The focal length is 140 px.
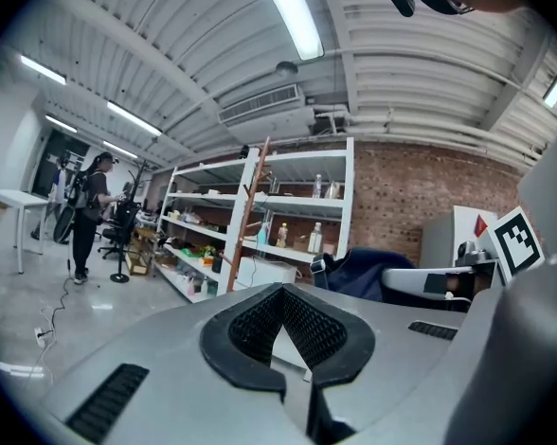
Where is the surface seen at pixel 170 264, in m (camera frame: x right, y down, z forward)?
(-1.854, 0.753, 2.114)

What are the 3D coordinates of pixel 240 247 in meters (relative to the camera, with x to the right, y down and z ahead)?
(-0.206, 0.136, 0.754)

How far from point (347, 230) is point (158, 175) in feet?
20.422

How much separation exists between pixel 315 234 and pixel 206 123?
2768 millimetres

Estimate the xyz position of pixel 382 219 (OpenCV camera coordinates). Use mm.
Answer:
(1144, -24, 1383)

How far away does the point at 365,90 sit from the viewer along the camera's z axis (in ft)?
3.730

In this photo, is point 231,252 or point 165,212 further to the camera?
point 165,212

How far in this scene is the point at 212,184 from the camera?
2569mm

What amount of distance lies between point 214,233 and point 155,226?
2948mm

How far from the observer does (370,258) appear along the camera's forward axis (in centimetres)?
17.1

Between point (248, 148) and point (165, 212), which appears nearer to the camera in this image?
point (248, 148)

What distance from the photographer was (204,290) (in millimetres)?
1602

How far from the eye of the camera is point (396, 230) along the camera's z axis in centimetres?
130.3

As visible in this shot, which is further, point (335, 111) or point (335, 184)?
point (335, 111)

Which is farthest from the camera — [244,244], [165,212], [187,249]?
[165,212]

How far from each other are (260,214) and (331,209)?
1100 mm

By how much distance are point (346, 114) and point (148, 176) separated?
673.1 cm

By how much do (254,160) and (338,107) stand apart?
3.898ft

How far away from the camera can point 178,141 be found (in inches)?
111.43

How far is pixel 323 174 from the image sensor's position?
1.440m

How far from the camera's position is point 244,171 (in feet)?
4.634

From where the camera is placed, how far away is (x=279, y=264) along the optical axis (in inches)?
49.85

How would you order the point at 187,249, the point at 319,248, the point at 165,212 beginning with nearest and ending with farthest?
the point at 319,248, the point at 187,249, the point at 165,212
